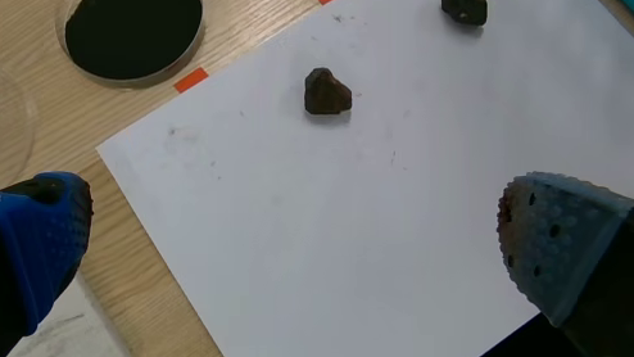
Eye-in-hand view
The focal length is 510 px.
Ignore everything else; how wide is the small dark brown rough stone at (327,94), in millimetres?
24 mm
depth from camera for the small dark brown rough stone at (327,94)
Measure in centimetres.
27.4 cm
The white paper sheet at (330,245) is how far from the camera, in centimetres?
27.1 cm
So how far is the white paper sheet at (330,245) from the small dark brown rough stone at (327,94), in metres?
0.082 m
